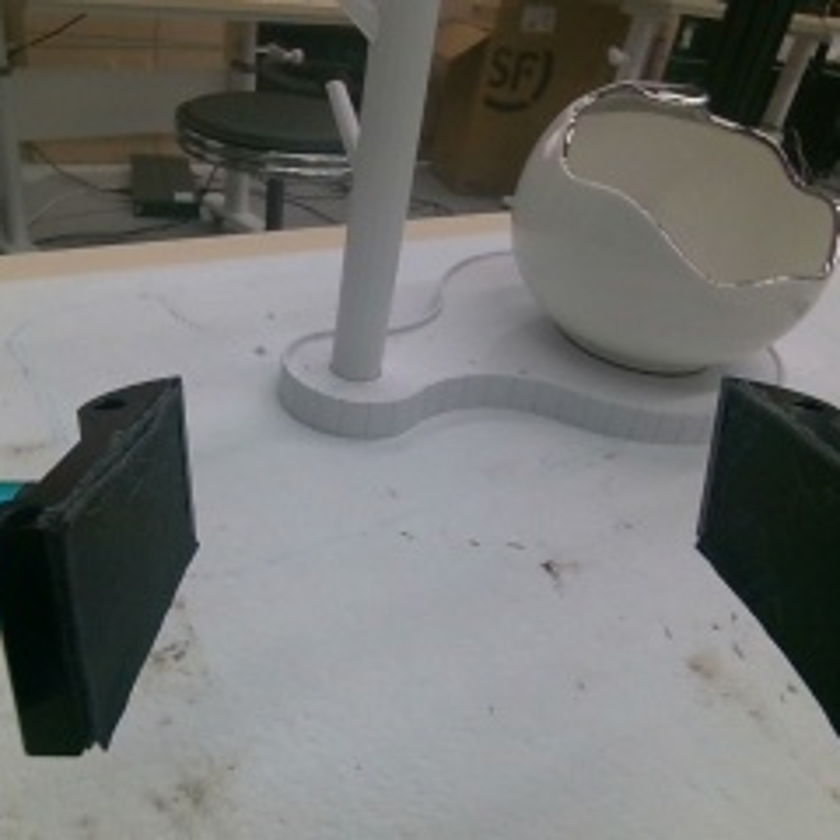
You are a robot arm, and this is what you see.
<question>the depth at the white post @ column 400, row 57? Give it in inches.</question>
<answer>About 9.2 inches.</answer>
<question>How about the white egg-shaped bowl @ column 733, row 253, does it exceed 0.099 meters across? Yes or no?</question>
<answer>Yes.</answer>
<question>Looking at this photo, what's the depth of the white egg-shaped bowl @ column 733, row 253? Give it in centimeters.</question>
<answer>About 35.9 centimeters.</answer>
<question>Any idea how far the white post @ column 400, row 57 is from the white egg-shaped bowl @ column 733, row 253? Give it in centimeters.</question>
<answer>About 20.6 centimeters.</answer>
